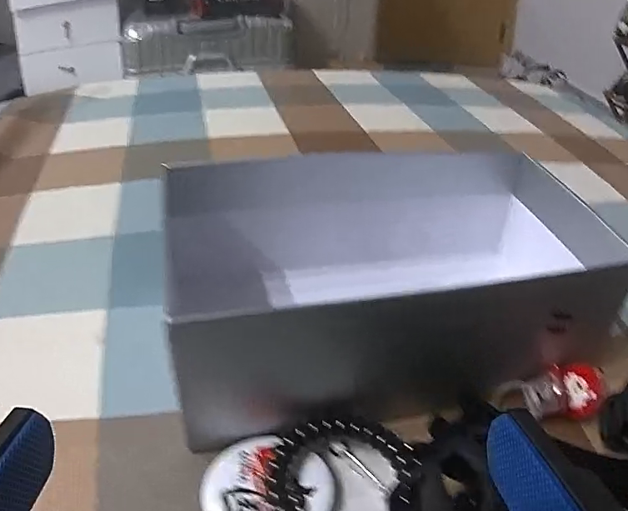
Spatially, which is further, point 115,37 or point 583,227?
point 115,37

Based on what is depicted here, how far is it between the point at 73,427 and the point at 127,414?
0.022 meters

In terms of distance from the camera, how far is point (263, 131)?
401 millimetres

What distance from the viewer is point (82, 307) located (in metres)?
0.223

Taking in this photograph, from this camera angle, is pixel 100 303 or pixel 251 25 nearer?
pixel 100 303

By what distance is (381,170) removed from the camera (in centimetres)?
23.4

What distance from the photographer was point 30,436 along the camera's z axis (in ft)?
0.284

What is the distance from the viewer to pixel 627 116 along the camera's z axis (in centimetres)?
143.5

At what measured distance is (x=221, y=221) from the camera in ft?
0.738

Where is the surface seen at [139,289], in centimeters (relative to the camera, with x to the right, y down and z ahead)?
(-8.4, 1.6, 23.6)

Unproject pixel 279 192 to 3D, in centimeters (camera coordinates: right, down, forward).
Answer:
(-1.5, -2.8, 22.6)

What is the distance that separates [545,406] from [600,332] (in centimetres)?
4.3

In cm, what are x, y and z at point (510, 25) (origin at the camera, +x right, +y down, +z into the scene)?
(96.4, -110.0, 216.5)

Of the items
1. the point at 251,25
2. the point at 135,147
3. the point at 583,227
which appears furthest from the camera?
the point at 251,25

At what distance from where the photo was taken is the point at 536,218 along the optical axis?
0.794 ft

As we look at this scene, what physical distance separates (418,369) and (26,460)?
0.417 ft

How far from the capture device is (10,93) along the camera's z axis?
1.421m

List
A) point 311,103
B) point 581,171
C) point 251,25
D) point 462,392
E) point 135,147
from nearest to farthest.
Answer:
1. point 462,392
2. point 135,147
3. point 581,171
4. point 311,103
5. point 251,25

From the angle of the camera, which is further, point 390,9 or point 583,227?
point 390,9

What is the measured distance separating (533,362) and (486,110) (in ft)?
1.197

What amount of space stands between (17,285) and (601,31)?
2.118m

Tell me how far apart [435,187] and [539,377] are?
4.09 inches

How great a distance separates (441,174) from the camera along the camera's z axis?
0.244 m
